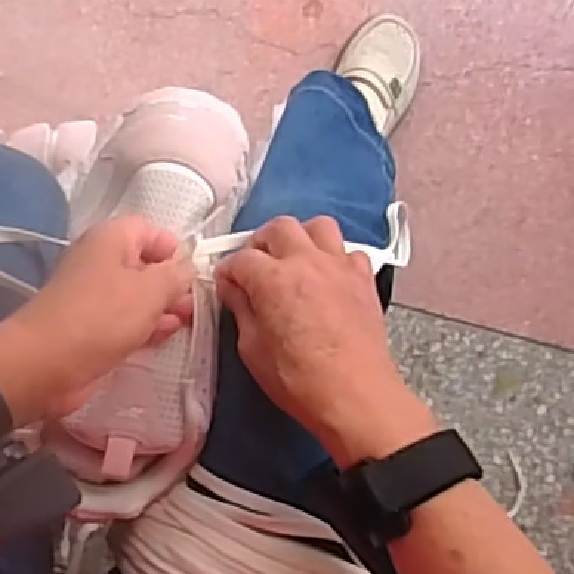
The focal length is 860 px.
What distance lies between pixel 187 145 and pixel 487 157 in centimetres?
56.9

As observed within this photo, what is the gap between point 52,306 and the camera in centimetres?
35.7

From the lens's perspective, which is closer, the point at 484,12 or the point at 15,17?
the point at 15,17

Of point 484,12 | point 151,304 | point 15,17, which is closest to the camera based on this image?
point 151,304

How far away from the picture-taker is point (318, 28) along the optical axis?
0.975 metres

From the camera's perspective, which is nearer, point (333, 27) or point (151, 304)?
point (151, 304)

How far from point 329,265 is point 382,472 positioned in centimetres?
12.0

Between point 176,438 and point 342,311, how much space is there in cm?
12.0

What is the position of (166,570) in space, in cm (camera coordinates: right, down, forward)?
(-6.7, 15.7, 47.3)

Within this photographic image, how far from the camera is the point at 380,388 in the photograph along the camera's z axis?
0.415 metres

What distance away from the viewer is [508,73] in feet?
3.321

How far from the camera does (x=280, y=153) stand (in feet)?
2.111

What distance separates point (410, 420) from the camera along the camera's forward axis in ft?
1.327

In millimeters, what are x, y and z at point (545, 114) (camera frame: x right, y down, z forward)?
(281, -192, 1017)

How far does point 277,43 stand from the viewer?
0.964m

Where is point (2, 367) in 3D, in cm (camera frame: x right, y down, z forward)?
(-11.5, 3.3, 33.7)

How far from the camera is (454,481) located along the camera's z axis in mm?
386

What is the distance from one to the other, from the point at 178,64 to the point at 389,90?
228 millimetres

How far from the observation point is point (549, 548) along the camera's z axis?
38.61 inches

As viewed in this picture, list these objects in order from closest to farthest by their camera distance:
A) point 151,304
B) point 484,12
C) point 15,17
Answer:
point 151,304
point 15,17
point 484,12

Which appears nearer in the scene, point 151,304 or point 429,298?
point 151,304

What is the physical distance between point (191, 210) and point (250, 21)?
0.544m

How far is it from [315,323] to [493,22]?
703 mm
